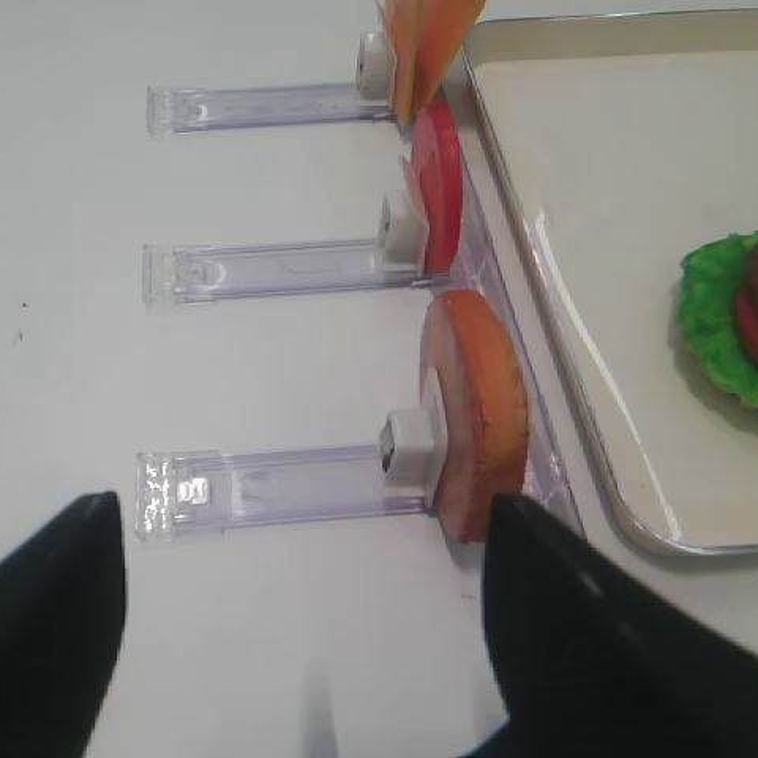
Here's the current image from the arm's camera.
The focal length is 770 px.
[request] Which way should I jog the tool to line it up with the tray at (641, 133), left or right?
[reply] right
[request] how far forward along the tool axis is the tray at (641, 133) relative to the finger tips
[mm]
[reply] roughly 386 mm
